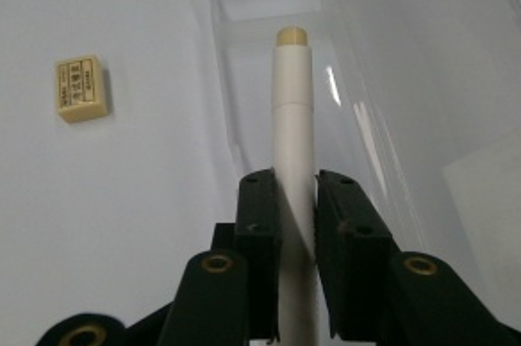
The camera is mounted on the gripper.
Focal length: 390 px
So how far away from us is the white pen seen at column 293, row 127 in this picture? Roughly is fine. -> 9 centimeters.
Does the small eraser seen at column 84, row 90 surpass 3.7 centimeters in width? True or false? -> False.
Compute the depth of the small eraser seen at column 84, row 90 in camera coordinates. Roughly is fine. -> 20 centimeters.
